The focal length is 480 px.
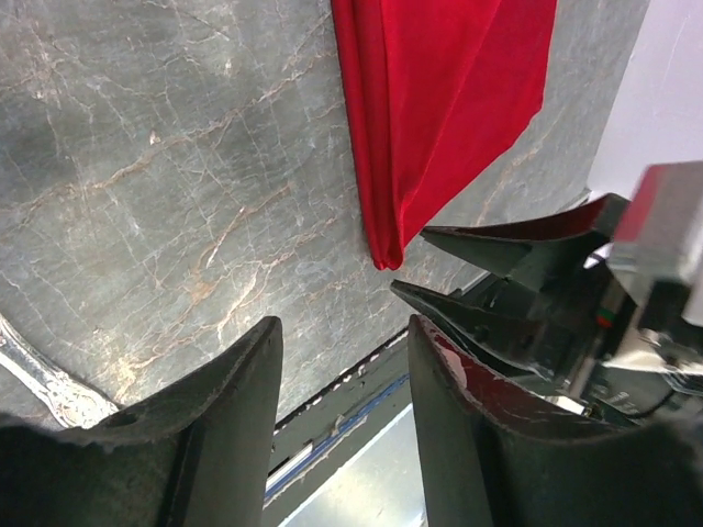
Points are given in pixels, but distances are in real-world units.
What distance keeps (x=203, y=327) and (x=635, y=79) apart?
66.0 cm

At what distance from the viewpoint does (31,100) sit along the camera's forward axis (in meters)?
0.14

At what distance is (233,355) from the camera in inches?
4.21

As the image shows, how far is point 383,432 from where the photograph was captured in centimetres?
48.0

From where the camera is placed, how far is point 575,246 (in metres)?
0.22

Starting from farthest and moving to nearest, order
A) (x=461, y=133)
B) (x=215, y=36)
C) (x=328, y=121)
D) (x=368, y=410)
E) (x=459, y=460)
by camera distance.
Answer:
(x=368, y=410)
(x=461, y=133)
(x=328, y=121)
(x=215, y=36)
(x=459, y=460)

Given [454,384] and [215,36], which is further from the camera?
[215,36]

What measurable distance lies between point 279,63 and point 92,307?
0.13 metres

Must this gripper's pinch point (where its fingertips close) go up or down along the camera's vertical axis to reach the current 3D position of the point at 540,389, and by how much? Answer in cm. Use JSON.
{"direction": "down", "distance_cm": 3.5}

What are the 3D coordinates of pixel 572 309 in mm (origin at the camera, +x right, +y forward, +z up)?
(97, 209, -20)

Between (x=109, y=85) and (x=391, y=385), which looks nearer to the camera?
(x=109, y=85)

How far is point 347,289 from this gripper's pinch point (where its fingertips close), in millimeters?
175

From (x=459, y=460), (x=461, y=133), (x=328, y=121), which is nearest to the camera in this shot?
(x=459, y=460)

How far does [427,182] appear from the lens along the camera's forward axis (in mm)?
335

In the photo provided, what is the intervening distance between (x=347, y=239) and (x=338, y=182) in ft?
0.14

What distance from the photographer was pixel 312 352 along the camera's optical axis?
1.062ft

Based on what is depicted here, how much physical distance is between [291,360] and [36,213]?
0.605 ft

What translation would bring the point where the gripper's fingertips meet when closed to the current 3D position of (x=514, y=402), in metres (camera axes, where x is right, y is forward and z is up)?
(0.030, -0.069, -0.004)

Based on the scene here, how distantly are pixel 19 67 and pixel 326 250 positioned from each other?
17.8cm

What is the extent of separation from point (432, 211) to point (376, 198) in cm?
8.3

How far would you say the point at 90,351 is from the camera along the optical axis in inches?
7.65

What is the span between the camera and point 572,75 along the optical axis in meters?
0.47

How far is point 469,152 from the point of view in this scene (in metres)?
0.36

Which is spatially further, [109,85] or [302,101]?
[302,101]

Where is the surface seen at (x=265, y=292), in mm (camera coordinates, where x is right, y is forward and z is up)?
(-47, 261, -16)

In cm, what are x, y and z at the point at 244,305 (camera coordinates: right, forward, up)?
(-5.7, 25.3, -2.3)

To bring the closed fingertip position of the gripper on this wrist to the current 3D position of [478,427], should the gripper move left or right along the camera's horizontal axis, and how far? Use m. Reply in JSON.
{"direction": "right", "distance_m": 0.021}
